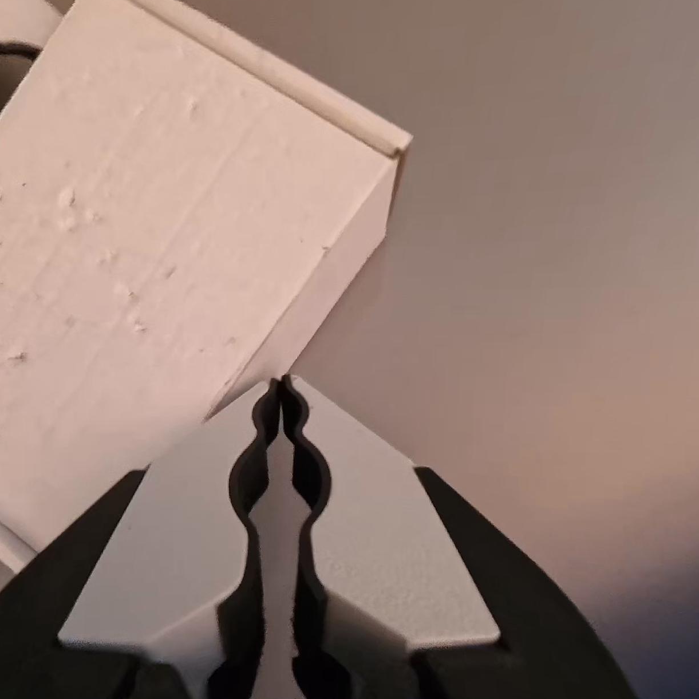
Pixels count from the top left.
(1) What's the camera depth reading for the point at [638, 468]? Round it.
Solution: 0.18 m.
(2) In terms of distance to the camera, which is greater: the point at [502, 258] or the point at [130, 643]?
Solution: The point at [502, 258].
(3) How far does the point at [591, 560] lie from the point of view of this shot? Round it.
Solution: 0.17 m.
